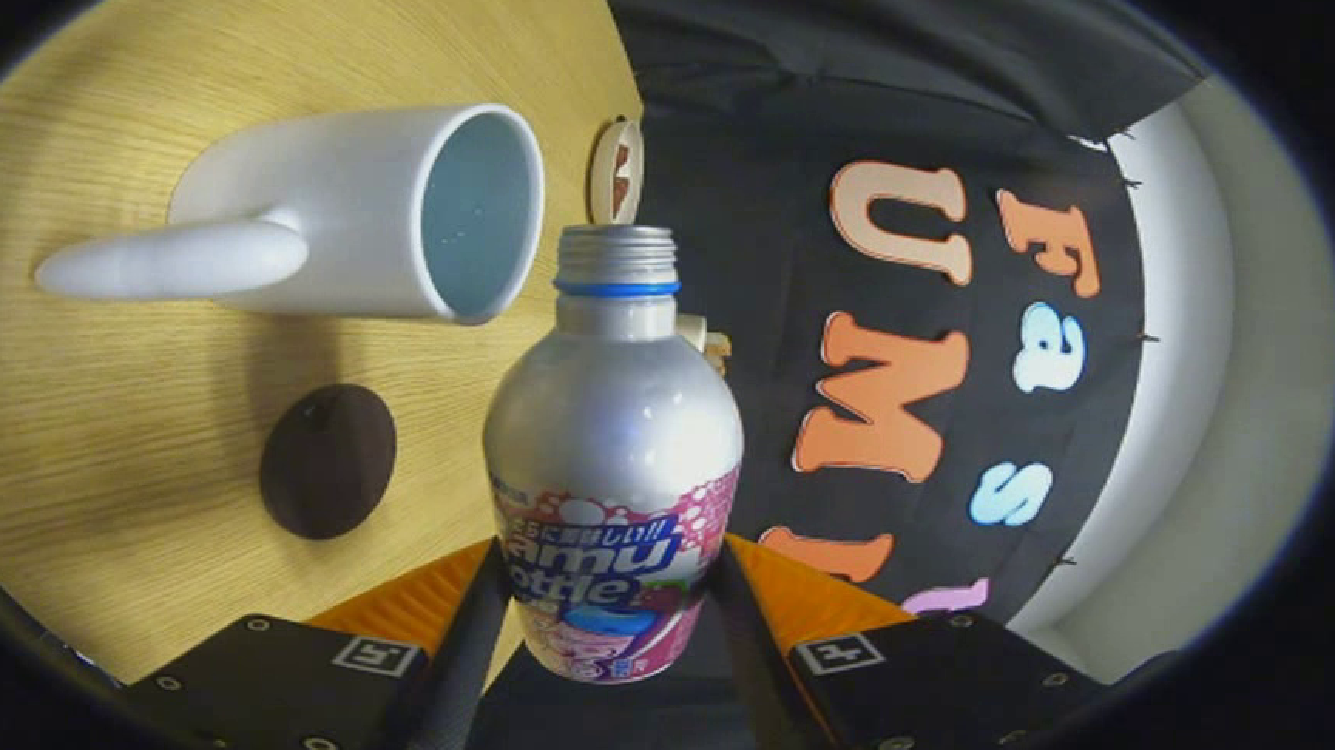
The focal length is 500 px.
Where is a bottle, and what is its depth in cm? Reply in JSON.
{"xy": [615, 418], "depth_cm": 10.1}
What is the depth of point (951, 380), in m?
0.65
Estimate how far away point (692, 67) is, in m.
0.67
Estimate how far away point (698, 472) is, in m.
0.10
